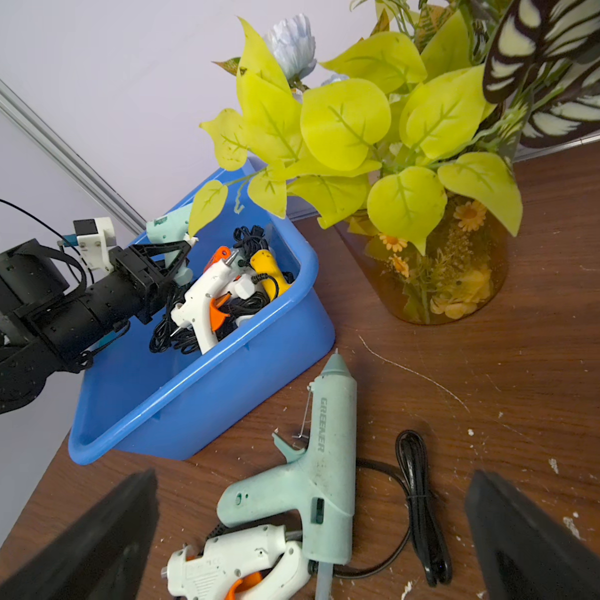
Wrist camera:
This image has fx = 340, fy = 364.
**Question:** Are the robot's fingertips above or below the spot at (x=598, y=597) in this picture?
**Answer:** above

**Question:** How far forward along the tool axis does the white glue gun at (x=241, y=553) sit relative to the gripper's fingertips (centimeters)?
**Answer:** around 10.7 centimeters

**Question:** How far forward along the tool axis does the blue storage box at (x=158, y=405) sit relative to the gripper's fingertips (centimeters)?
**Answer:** around 18.1 centimeters

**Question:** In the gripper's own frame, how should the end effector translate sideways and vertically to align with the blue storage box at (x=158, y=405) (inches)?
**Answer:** 5.5 inches to the left; 5.4 inches down

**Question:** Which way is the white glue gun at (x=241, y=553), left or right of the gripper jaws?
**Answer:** left

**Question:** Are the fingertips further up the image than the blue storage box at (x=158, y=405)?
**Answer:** no

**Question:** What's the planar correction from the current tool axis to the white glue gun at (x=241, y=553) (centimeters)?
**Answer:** 5.6 centimeters to the left; 22.3 centimeters down

